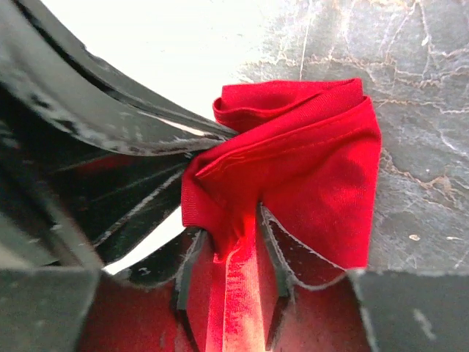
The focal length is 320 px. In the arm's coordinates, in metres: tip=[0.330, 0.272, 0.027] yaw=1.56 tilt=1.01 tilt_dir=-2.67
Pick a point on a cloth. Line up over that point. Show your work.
Cloth: pixel (297, 164)
Spot straight below the gripper: (234, 212)
Offset right in the picture ≈ 0.031 m
Offset up in the picture ≈ 0.022 m
Picture right, in the arm's axes = (cos(yaw), sin(yaw)) = (cos(1.56), sin(1.56)) = (0.011, 1.000)
Picture up, in the arm's axes = (-sin(yaw), cos(yaw)) = (-1.000, 0.011)
Move = offset right × picture right + offset up × picture up = 0.031 × (0.011, 1.000) + 0.022 × (-1.000, 0.011) = (-0.022, 0.031) m
Target = tip + move = (0.330, 0.272) + (-0.022, 0.031) = (0.308, 0.303) m
Length of the move = √((-0.022)² + 0.031²) = 0.038 m
Lined up before moving (within 0.02 m)? 0.038 ≥ 0.02, so no
